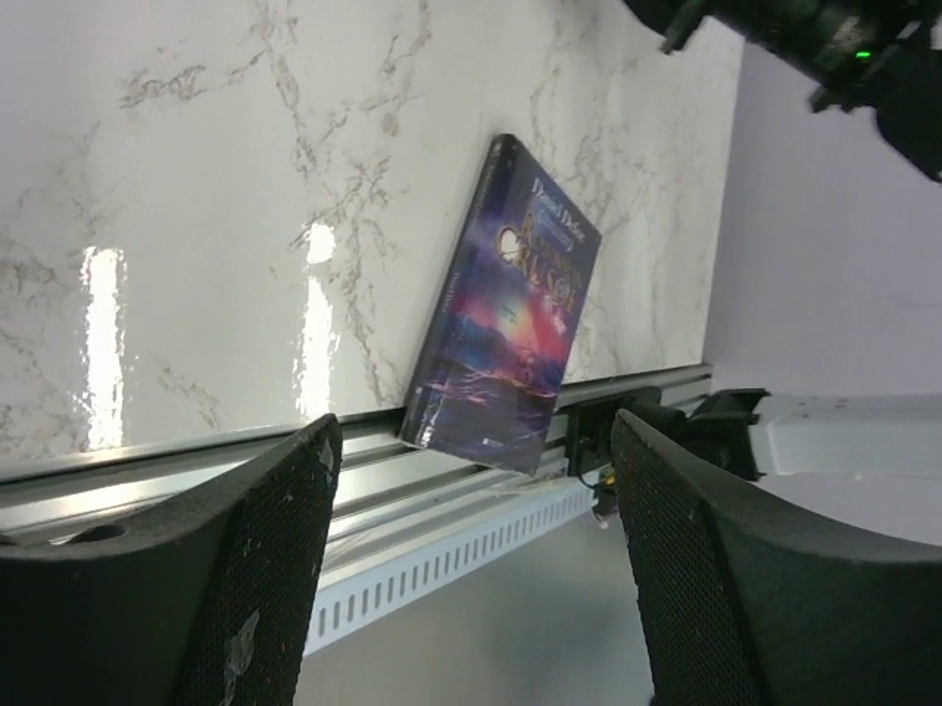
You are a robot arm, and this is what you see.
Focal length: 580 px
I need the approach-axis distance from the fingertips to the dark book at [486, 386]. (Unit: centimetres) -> Roughly 15.6 cm
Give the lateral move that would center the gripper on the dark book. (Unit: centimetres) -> 0.7 cm to the right
